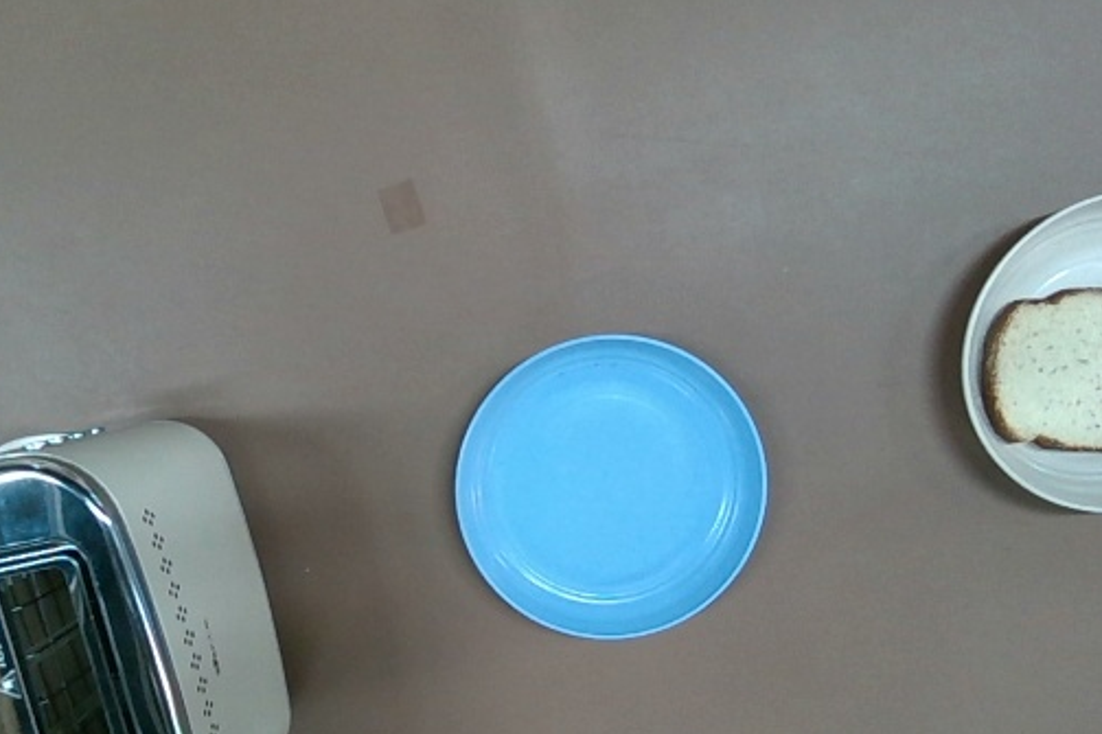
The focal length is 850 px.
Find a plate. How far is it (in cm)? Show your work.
Location: (614, 465)
Endpoints: (456, 487), (765, 487)
Apparent size = 765 - 456 = 309 px
Real size ≈ 19.8 cm
Distance = focal length * real size / apparent size = 850 * 19.8 / 309 = 54.5 cm
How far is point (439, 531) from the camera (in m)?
0.574
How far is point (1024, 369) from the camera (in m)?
0.528
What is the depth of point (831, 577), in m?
0.569
